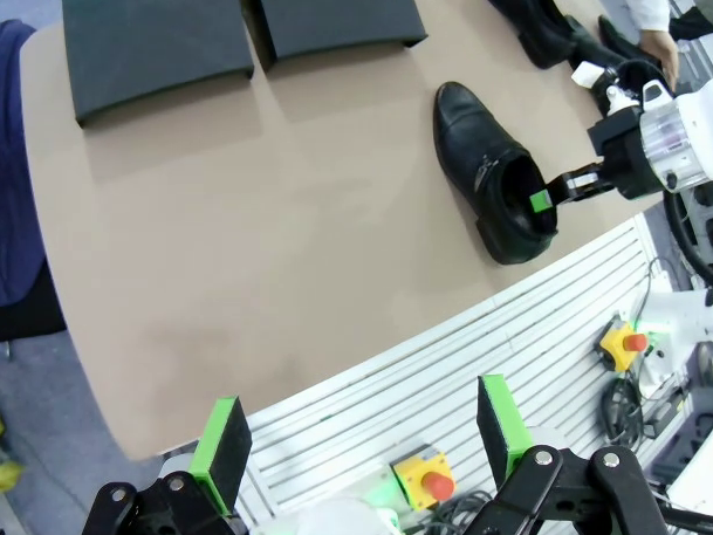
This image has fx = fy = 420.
Q: is the camera less than 300 mm away from the held shoe @ <491, 177>
A: No
Q: Is the spot at <559, 107> further back in the scene than the spot at <425, 213>?
A: Yes
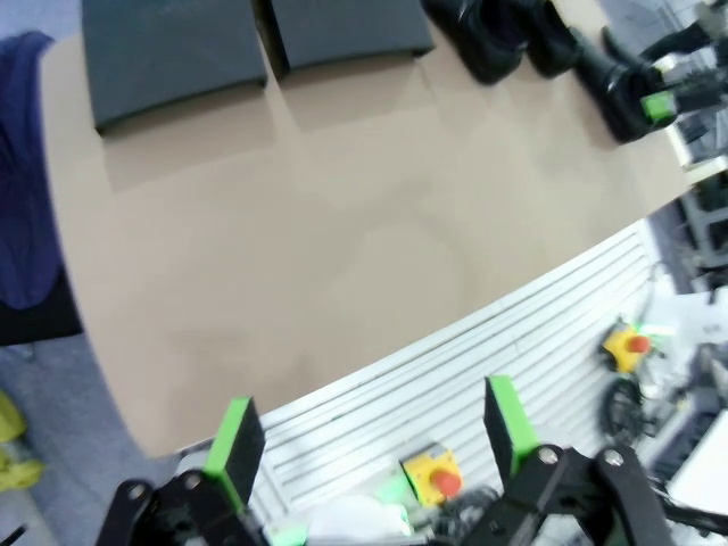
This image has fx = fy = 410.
Q: is the camera less than 160 mm away from the trays @ <171, 56>
A: No
Q: Is the spot at <41, 435> further back in the scene than the spot at <439, 35>?
A: Yes
